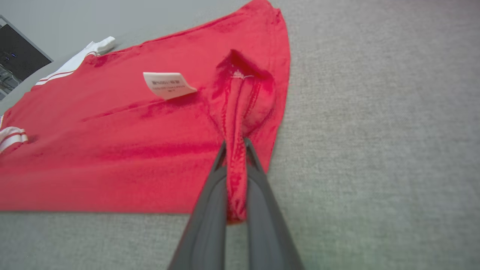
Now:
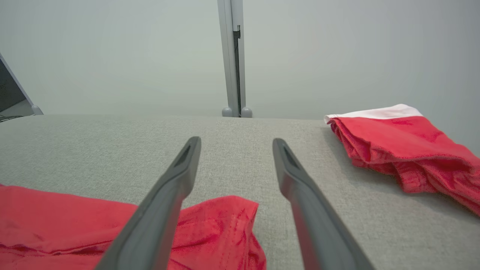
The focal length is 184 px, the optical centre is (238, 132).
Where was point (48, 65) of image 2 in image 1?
[50, 15]
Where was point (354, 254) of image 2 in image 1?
on the gripper
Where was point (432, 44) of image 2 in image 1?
out of view
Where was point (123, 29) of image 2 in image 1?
out of view
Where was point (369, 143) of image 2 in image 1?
out of view
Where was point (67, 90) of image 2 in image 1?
[77, 37]
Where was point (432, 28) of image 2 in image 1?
out of view
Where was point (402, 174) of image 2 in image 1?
out of view
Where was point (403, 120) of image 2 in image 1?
out of view
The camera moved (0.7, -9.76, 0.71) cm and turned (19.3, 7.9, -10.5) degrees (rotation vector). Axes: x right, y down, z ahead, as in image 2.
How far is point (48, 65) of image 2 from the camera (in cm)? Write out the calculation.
Match in image 1: (50, 15)
Lens distortion: too large to triangulate
Estimated depth ≈ 71.2 cm
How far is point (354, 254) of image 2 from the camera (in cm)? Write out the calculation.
Match in image 1: it moves with the camera, so can't triangulate
Estimated depth ≈ 5.2 cm
